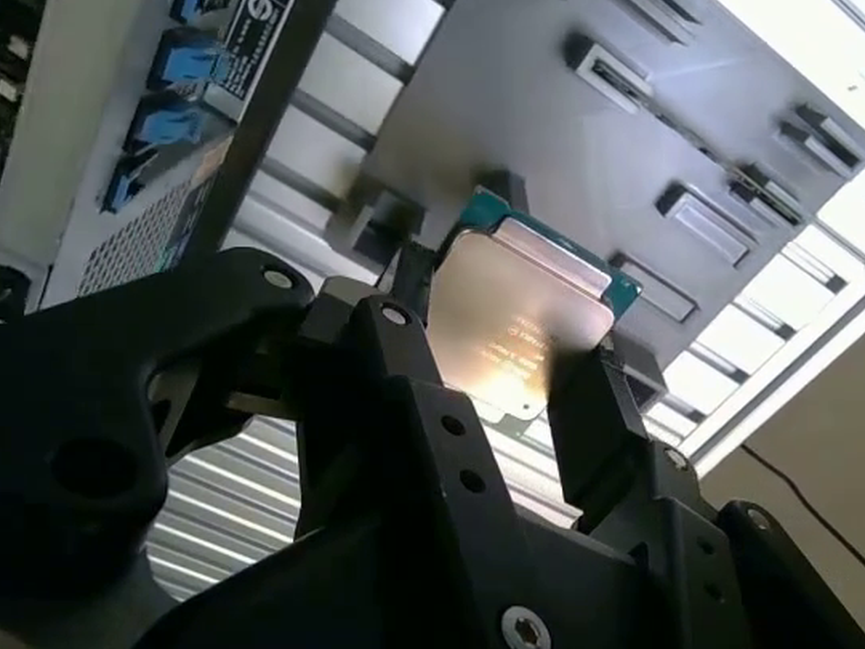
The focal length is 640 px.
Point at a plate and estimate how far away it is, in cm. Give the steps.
Position in the image: (502, 101)
Edges: (449, 10), (749, 283)
Apparent size = √((749 - 449)² + (283 - 10)²) = 406 px
Real size ≈ 21.8 cm
Distance from the camera = focal length · real size / apparent size = 640 · 21.8 / 406 = 34.4 cm
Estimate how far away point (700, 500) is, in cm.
11.2
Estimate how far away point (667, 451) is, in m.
0.122
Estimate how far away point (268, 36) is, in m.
0.282
